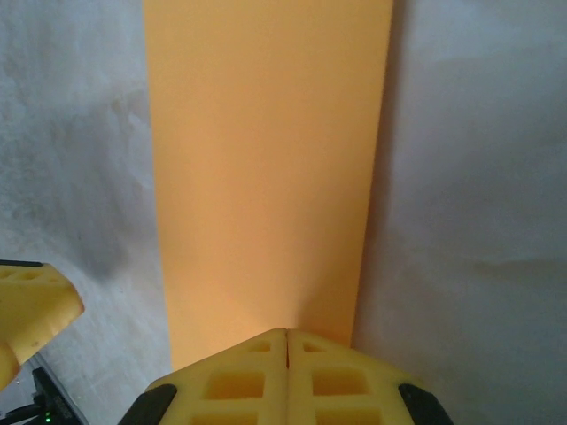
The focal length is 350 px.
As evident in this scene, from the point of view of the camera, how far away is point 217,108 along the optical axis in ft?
0.36

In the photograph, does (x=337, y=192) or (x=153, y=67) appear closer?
(x=337, y=192)

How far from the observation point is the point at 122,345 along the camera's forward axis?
0.22 m

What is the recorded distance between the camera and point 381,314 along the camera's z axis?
8.6 cm

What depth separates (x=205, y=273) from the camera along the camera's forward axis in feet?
0.44

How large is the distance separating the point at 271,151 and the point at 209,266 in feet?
0.18

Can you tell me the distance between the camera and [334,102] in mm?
82

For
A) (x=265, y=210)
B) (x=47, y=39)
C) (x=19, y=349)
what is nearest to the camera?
(x=265, y=210)

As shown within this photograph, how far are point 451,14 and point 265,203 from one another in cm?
6.3

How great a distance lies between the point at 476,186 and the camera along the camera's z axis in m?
0.07

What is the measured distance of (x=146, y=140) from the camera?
144 millimetres

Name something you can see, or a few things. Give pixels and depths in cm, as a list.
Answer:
- paper [266, 159]: 10.0 cm

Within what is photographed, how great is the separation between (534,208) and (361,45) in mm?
47

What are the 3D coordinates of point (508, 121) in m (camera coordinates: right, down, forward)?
(0.039, -0.017, 0.061)

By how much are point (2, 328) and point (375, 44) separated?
19.5cm

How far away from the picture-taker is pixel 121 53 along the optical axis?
0.14m

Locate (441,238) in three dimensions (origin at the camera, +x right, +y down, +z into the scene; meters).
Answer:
(0.033, 0.005, 0.072)

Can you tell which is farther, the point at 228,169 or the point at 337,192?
the point at 228,169
